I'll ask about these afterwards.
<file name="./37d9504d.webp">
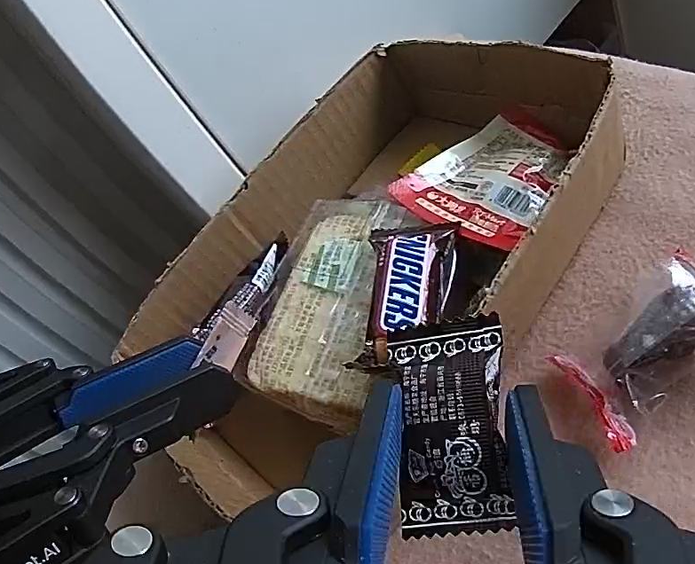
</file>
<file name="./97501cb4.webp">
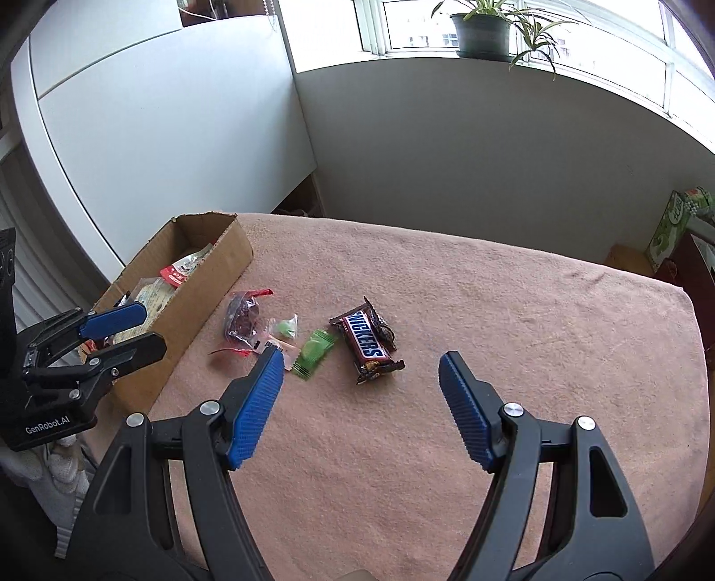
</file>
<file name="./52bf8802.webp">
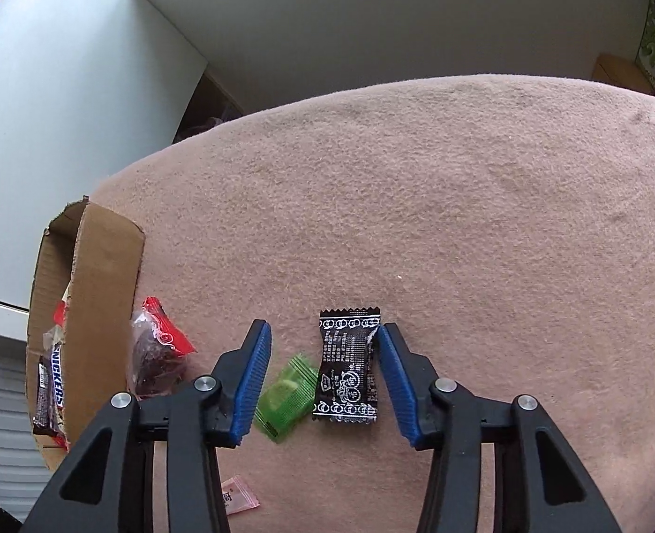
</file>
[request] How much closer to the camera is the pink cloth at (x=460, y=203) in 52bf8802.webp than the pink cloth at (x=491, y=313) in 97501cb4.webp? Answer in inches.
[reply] 4.2
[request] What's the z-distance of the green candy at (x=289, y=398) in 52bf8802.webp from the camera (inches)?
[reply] 5.1
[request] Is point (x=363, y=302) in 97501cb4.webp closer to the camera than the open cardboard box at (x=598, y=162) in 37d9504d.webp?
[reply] Nope
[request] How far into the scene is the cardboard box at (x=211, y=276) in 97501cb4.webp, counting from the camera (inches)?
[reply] 10.8
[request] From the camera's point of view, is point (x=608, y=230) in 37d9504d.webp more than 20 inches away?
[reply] Nope
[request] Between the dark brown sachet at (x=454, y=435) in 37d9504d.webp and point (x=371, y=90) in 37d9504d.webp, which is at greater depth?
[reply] point (x=371, y=90) in 37d9504d.webp
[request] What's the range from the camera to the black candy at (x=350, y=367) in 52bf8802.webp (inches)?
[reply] 4.7
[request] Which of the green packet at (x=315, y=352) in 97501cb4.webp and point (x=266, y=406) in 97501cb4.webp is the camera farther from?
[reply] green packet at (x=315, y=352) in 97501cb4.webp
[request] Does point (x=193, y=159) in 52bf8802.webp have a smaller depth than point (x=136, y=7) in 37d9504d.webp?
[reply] Yep
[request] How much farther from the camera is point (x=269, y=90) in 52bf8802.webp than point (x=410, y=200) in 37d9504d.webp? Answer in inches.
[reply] 14.7
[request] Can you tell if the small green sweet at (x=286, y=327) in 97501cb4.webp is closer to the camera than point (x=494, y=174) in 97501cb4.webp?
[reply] Yep
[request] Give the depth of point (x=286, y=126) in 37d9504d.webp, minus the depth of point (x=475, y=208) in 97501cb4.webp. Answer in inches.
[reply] -12.6
